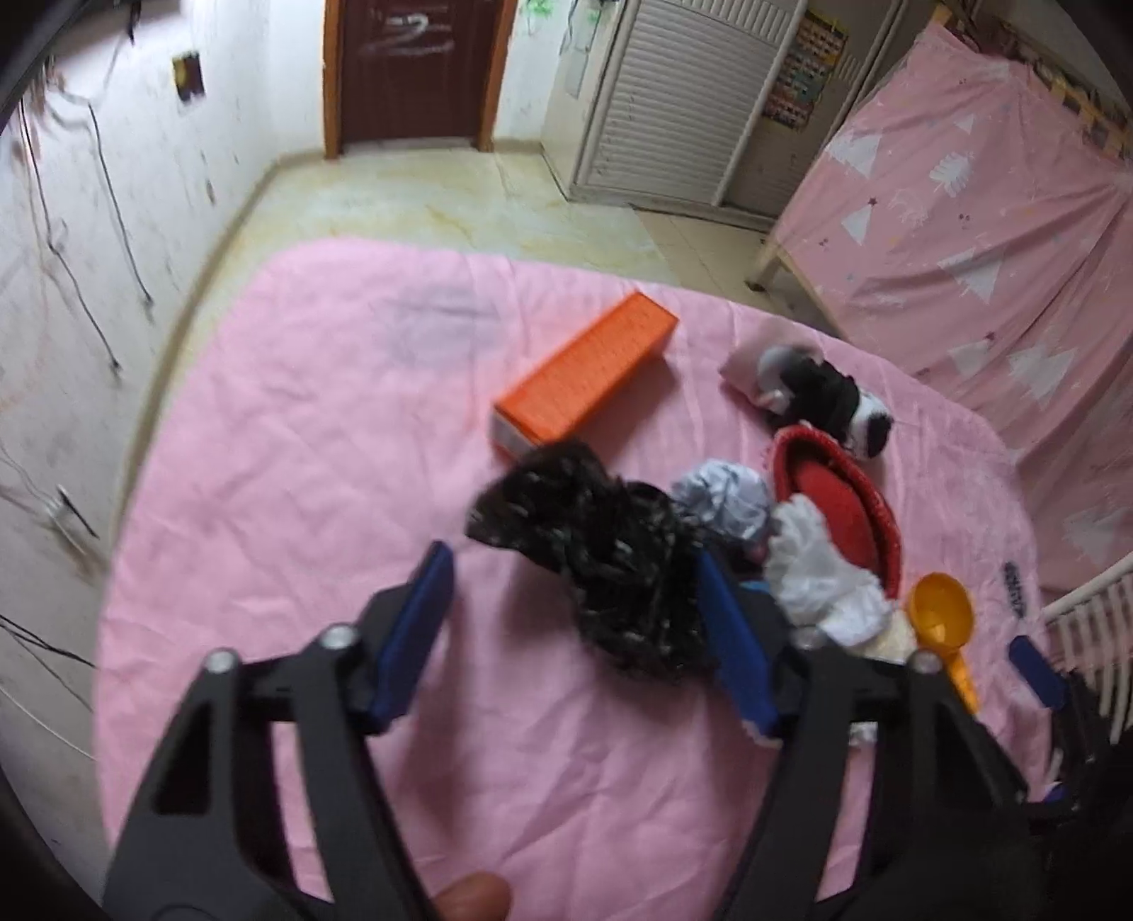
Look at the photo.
Question: If the photo were mistakenly rotated 180 degrees and then flipped left-to-right, which side of centre would the red knitted hat be on, right or left?
Answer: right

Question: Which of the image's two halves, left or right, should you print if you want the red knitted hat in the print?
Answer: right

